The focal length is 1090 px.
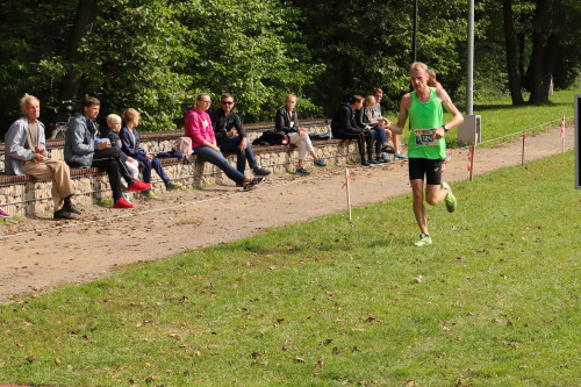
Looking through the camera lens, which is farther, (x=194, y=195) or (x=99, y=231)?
(x=194, y=195)

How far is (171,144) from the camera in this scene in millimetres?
23633

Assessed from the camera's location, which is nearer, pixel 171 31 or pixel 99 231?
pixel 99 231

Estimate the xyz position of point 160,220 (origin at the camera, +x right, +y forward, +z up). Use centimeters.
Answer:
(-186, 1605, -39)

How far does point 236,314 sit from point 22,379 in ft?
7.77

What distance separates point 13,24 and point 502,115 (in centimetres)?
1797

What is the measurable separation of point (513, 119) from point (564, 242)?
82.3 feet

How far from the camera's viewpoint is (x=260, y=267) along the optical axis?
11.9 m

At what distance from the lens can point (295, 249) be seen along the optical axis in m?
13.1

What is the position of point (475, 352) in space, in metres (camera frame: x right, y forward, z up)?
(1.39, 8.11, -1.20)

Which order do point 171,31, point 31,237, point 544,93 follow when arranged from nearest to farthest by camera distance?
point 31,237, point 171,31, point 544,93

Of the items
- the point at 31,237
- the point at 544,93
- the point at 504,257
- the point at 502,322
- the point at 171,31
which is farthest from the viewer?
the point at 544,93

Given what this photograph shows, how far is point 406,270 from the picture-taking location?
1142cm

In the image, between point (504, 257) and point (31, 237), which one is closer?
point (504, 257)

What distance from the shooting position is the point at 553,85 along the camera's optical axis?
58965 millimetres

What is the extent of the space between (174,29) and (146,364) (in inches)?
889

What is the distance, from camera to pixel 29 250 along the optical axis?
13.3m

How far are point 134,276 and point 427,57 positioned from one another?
1264 inches

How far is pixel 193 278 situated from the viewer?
1135 cm

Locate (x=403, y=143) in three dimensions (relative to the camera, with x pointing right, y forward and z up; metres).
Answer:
(2.94, 28.15, 1.30)

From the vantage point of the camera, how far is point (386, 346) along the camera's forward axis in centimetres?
831

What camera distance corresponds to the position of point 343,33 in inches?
1606

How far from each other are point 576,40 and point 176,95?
24.8 m
